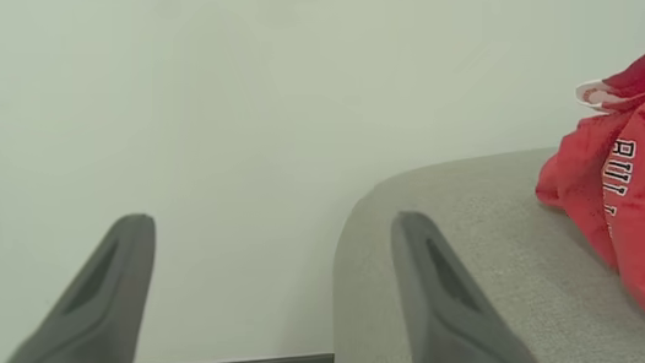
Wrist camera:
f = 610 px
[INFO] deeper of the spot at pixel [352, 334] and the spot at pixel [299, 281]: the spot at pixel [299, 281]
[INFO] the spot at pixel [520, 221] or the spot at pixel [313, 98] farther away: the spot at pixel [313, 98]
[INFO] the spot at pixel [470, 60] observed depth: 0.63 m
[INFO] the spot at pixel [280, 285]-the spot at pixel [236, 20] closer to camera: the spot at pixel [236, 20]
[INFO] 3D dist the spot at pixel [236, 20] to the spot at pixel [352, 334]: 0.33 m
